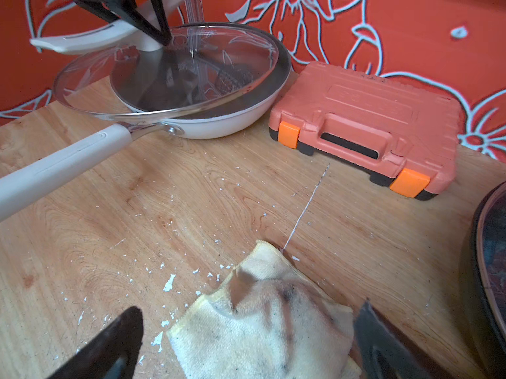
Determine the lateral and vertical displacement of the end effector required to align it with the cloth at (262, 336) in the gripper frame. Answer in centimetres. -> 1.1 centimetres right, 13.4 centimetres down
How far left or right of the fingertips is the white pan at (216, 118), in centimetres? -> 5.1 centimetres left
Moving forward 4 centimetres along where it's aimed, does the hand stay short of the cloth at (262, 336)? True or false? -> true
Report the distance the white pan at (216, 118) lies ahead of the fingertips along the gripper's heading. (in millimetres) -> about 259 millimetres
